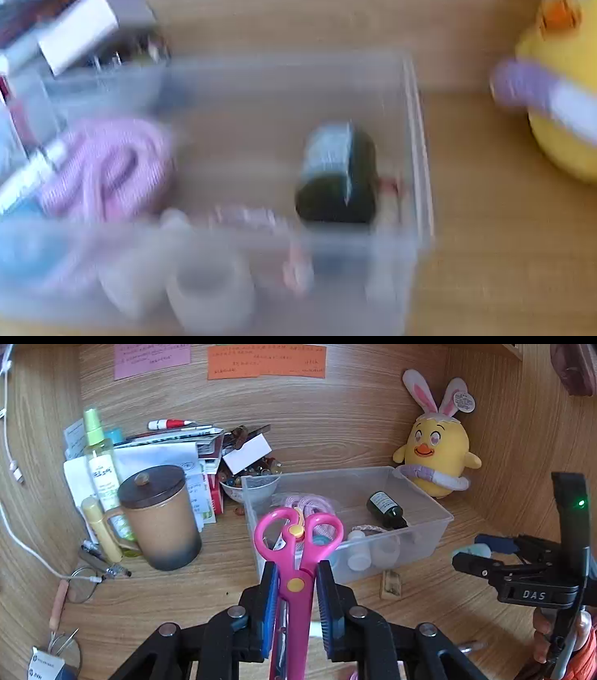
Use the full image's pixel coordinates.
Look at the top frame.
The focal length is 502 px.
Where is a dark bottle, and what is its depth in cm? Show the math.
Location: (336, 175)
Opposite edges: (301, 174), (378, 174)
Size in the image = 378 - 301 = 77 px
Physical size ~ 4.0 cm
Distance = focal length * physical size / size in the image = 502 * 4.0 / 77 = 26.1 cm
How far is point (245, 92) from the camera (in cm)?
29.8
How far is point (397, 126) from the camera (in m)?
0.288
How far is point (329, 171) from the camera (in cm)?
24.1
